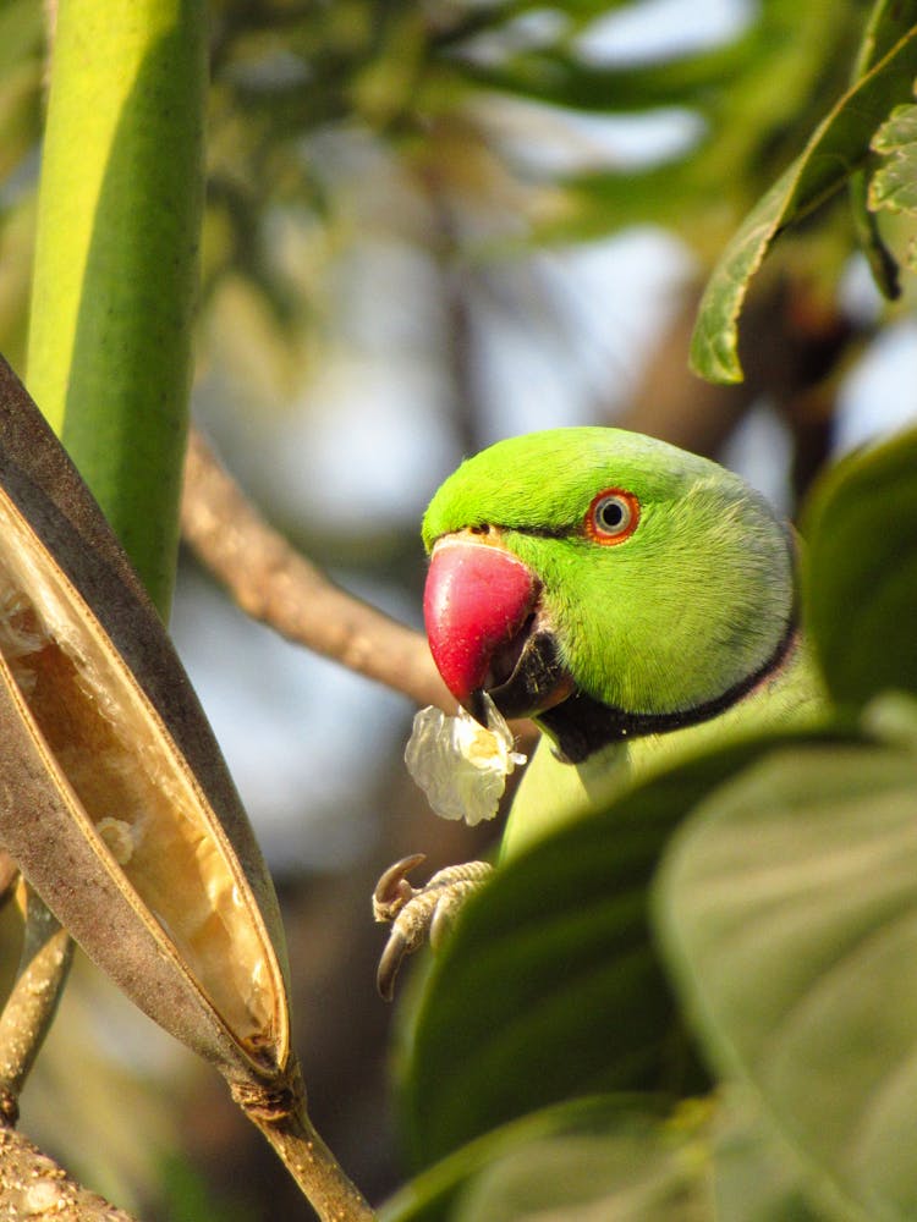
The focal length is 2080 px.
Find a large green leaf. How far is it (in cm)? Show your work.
Location: (556, 975)
Edge pixels: (424, 1162), (758, 741)
Size in pixels = sqrt((758 - 424)**2 + (1162 - 741)**2) = 537 px
True size ~ 5.5 cm
Distance = focal length * true size / size in pixels = 2080 * 5.5 / 537 = 21.3 cm
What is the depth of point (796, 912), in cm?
19.9
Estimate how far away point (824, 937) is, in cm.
19.9
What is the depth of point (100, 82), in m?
0.293
